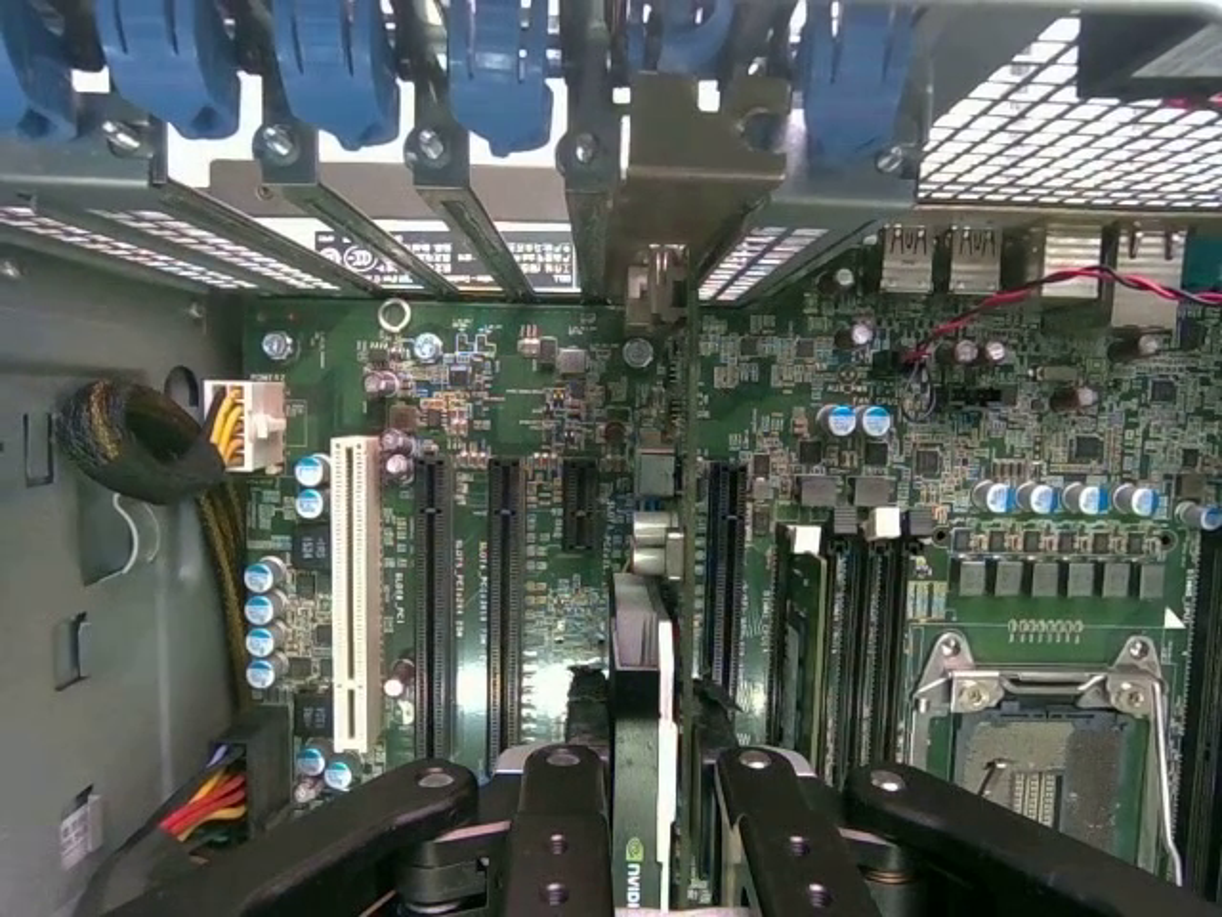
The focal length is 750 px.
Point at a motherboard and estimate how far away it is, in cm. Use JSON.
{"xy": [948, 581], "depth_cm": 21.5}
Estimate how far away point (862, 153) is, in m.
0.10
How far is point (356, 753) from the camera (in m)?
0.21
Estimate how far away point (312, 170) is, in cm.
10.1
